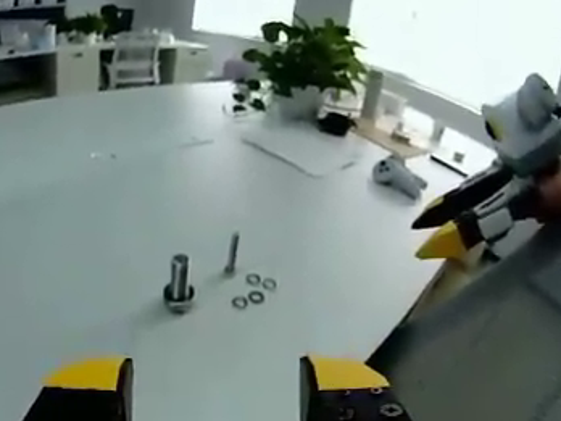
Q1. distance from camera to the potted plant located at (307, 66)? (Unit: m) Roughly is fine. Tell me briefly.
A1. Roughly 1.10m.

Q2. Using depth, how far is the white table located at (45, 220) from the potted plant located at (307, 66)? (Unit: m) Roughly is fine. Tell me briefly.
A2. Somewhere around 0.96m.

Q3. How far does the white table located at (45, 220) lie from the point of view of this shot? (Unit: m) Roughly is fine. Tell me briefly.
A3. Roughly 0.43m from the viewpoint.

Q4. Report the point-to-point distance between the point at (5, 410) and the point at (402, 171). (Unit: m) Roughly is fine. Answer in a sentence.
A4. I'd say 0.86m.

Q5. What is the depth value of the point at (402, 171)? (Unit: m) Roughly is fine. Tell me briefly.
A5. About 0.81m from the camera.

